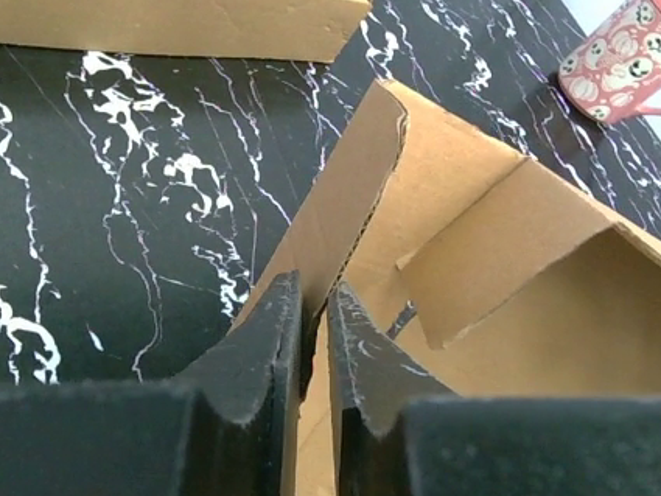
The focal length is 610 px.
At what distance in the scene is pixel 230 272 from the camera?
0.321m

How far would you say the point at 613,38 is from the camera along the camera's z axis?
1.870 feet

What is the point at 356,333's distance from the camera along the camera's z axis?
0.349ft

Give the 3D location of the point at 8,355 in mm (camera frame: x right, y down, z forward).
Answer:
(-132, 44, 249)

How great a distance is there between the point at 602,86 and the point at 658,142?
141 mm

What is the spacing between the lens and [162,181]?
1.079 ft

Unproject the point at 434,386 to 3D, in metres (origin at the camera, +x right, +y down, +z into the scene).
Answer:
(0.015, 0.019, 0.086)

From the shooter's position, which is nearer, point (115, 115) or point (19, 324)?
point (19, 324)

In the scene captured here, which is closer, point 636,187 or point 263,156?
point 263,156

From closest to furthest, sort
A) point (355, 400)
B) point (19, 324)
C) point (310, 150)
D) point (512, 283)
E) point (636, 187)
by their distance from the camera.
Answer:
point (355, 400)
point (512, 283)
point (19, 324)
point (310, 150)
point (636, 187)

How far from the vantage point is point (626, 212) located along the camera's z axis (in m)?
0.559

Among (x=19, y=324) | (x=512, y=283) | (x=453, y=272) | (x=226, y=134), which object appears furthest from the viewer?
(x=226, y=134)

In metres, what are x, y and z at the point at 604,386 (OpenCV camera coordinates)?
(0.115, 0.058, 0.256)

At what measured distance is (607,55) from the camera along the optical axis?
57.6 cm

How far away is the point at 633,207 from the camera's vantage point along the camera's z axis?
57.1 centimetres

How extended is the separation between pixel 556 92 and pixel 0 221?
53.7 centimetres

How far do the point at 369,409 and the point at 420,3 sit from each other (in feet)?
1.867

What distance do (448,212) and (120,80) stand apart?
23.1 cm

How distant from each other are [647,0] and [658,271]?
416mm

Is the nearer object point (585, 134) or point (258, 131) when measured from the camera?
point (258, 131)

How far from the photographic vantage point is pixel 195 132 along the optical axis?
1.172 ft

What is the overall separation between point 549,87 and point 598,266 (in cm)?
42.7

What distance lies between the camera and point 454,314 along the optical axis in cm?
19.2
